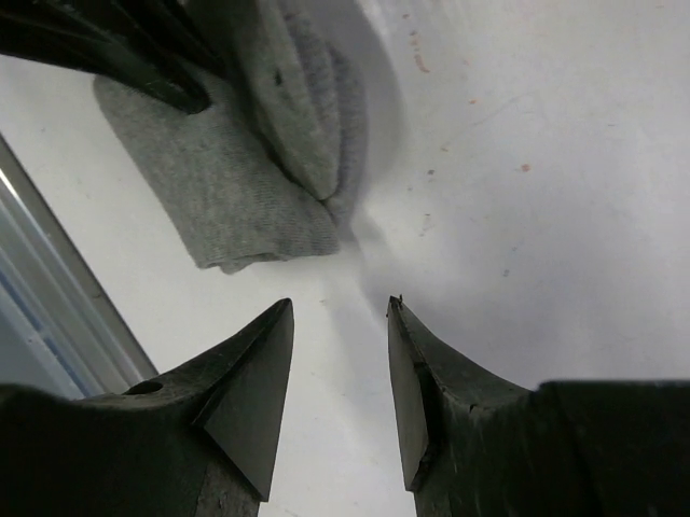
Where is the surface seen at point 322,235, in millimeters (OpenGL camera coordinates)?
(-11, 8, -153)

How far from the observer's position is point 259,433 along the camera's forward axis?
3.94 inches

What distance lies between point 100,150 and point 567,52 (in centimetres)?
20.1

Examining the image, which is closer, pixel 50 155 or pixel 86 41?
pixel 86 41

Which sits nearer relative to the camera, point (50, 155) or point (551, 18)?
point (551, 18)

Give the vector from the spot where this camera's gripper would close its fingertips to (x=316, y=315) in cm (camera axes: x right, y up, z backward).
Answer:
(-1.2, -0.9, -5.0)

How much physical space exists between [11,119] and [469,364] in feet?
0.83

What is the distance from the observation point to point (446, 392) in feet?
0.23

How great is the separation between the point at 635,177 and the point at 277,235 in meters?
0.12

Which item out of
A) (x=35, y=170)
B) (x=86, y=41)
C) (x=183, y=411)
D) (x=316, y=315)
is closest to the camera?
(x=183, y=411)

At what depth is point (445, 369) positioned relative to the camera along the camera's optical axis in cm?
8.5

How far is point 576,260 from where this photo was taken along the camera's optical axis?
147 mm

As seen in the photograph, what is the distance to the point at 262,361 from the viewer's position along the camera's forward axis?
104 millimetres

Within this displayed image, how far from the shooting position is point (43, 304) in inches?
10.70

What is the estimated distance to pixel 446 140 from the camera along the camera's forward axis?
0.15m

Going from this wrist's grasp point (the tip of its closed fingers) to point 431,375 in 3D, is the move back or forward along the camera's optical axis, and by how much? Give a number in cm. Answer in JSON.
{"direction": "back", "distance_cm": 6.7}

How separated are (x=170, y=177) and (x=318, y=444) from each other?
16.8 centimetres

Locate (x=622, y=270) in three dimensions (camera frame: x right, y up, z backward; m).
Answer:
(0.092, -0.005, -0.144)

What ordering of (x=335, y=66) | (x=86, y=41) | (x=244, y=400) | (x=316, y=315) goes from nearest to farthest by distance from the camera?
(x=244, y=400), (x=86, y=41), (x=335, y=66), (x=316, y=315)

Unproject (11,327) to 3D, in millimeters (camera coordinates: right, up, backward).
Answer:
(-238, -50, -291)

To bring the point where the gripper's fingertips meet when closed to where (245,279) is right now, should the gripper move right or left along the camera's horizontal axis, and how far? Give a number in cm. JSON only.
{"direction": "left", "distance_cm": 4.7}

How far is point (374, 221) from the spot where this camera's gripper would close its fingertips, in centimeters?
4.0

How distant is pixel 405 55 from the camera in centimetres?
13.9

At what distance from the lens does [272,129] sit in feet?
0.48

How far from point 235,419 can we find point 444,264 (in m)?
0.11

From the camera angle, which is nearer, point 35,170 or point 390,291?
point 390,291

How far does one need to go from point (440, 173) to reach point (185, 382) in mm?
109
